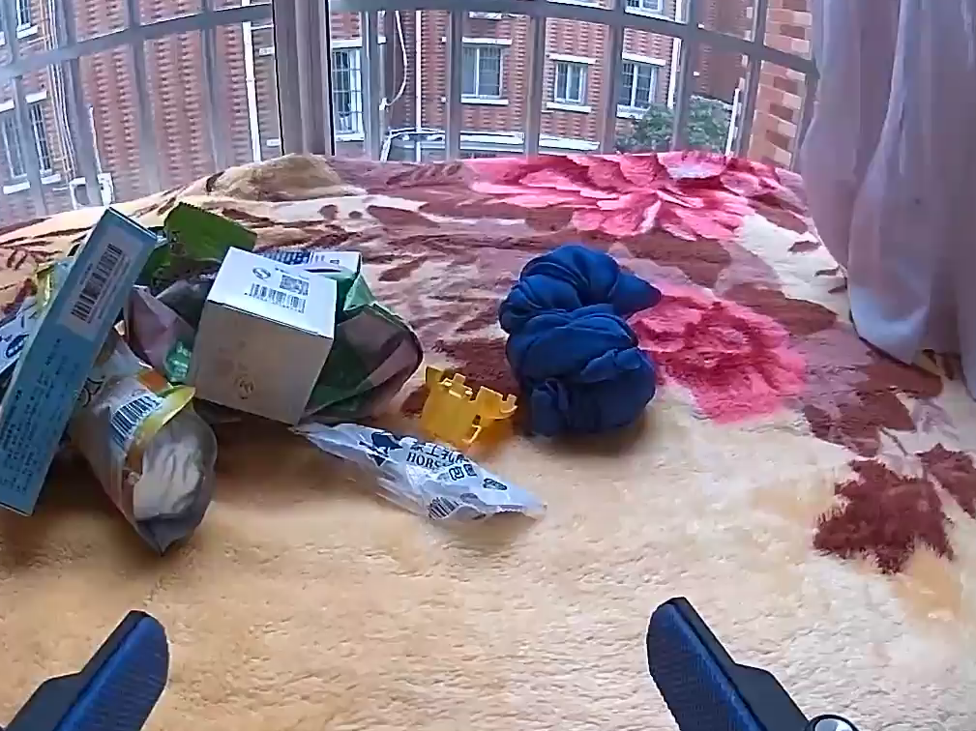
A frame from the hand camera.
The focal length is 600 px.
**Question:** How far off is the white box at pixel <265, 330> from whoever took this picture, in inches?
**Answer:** 10.4 inches

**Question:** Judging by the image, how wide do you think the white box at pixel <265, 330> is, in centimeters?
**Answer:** 6.2 centimeters

